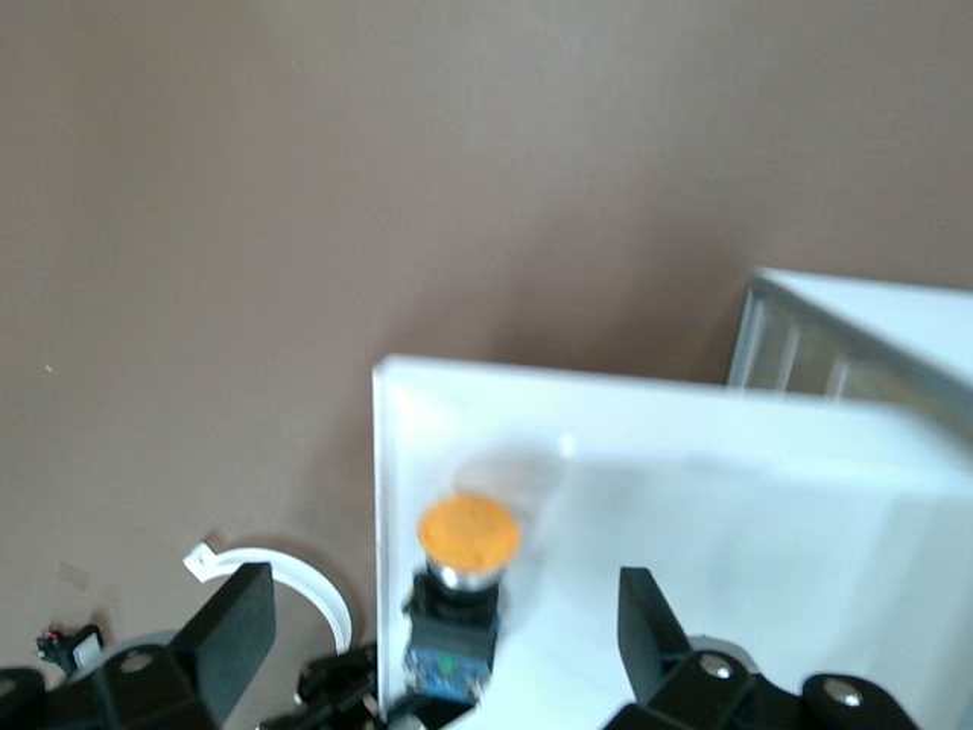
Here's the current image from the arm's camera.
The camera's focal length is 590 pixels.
Looking at the button, how wide is it? Round it. -> About 4 centimeters
What distance is the button from the camera at? Round it. -> About 22 centimeters
